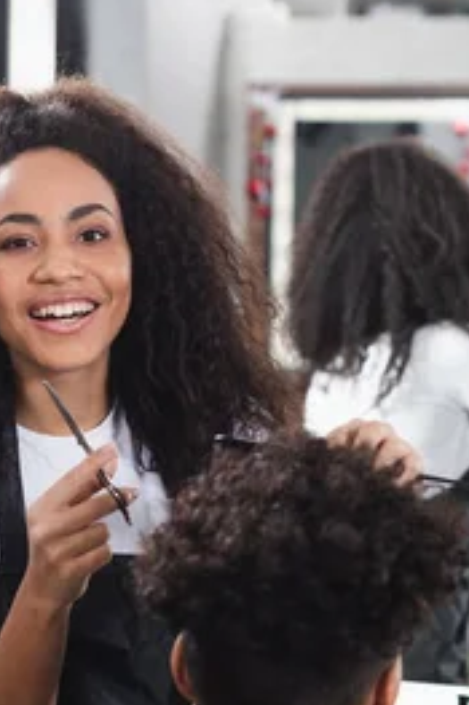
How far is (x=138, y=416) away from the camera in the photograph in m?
1.82

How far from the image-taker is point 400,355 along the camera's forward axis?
2.33 m

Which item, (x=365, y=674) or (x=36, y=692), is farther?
(x=36, y=692)

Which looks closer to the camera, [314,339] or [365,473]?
[365,473]

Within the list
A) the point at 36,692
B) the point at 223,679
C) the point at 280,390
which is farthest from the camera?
the point at 280,390

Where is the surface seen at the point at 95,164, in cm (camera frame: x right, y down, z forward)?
(-14, -19, 181)

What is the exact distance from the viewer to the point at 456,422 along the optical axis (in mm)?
2308

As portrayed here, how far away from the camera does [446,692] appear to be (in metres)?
2.32

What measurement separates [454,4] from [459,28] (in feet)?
0.10

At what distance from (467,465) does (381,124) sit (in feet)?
1.46

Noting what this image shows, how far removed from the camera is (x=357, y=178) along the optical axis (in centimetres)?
231

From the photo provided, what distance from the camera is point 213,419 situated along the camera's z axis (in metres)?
1.83

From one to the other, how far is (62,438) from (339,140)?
688 millimetres

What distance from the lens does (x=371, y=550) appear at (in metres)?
1.25

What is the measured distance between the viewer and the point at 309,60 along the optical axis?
2.31 meters

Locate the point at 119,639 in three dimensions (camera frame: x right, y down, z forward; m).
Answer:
(-0.11, 0.28, 1.76)

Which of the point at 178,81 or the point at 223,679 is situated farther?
the point at 178,81

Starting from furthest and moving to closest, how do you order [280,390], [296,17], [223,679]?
[296,17], [280,390], [223,679]

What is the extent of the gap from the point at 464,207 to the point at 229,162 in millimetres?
312

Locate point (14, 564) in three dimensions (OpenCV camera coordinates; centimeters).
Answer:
(-21, 20, 174)

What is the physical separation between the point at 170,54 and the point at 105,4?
11 cm

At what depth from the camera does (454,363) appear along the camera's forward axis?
2.32 meters

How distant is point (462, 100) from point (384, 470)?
3.40 ft
